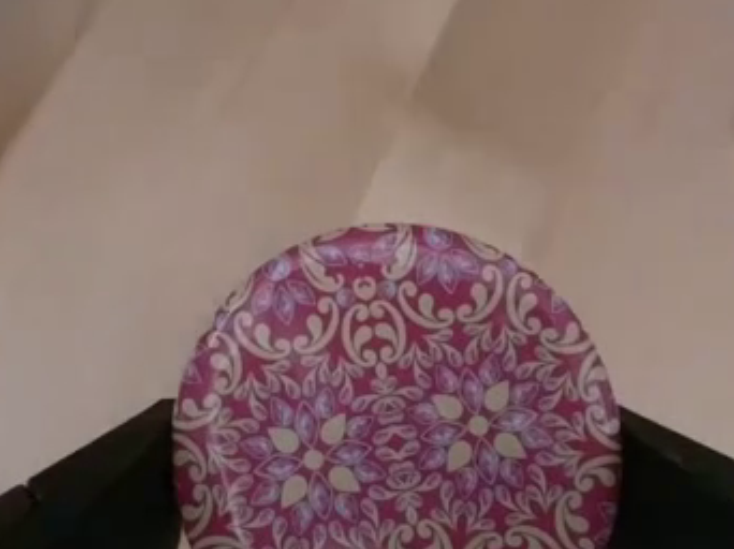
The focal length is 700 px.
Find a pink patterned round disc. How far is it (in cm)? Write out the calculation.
Position in the image: (398, 425)
Opposite edges: (174, 453), (619, 453)
Apparent span = 619 − 174 = 445 px
Physical span ≈ 5.8 cm
Depth = focal length × physical span ÷ apparent span = 700 × 5.8 ÷ 445 = 9.1 cm
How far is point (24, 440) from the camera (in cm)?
16.9
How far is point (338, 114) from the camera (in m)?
0.198
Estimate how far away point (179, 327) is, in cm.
17.9
